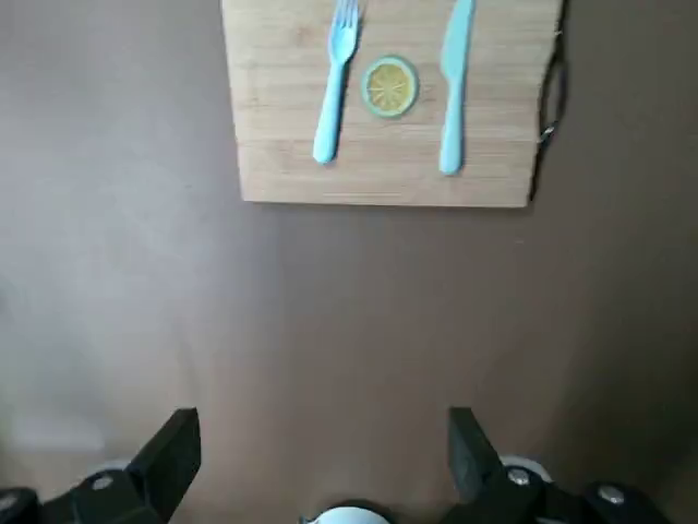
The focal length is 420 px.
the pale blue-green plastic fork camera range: 44.4 cm.
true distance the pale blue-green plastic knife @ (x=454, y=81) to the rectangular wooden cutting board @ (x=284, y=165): 20.7 cm.
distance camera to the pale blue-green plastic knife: 43.7 cm.
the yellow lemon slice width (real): 5.9 cm.
